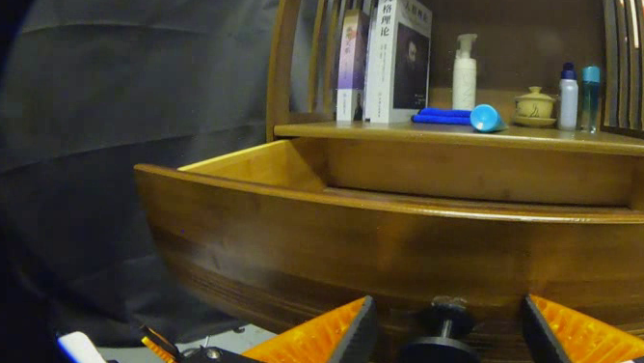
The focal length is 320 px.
For this image, determine the depth of the spot at (x=443, y=324).
12.7 cm

Is a round drawer knob visible? True or false?
true

